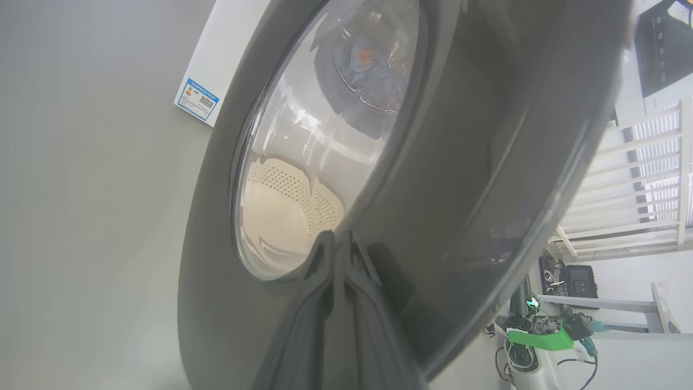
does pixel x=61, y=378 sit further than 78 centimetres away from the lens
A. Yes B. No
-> B. No
